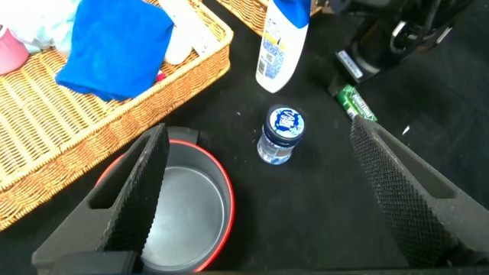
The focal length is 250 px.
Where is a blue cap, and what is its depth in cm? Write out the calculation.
Pixel: (284, 125)
Edge pixels: (266, 120), (304, 132)
Span in the image = √((304 − 266)² + (132 − 120)²) = 40 px
Actual span ≈ 4.5 cm
Distance from the camera = focal length × actual span ÷ span in the image = 250 × 4.5 ÷ 40 = 28.1 cm
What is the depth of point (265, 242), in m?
0.296
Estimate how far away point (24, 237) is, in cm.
28.5
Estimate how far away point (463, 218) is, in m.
0.071
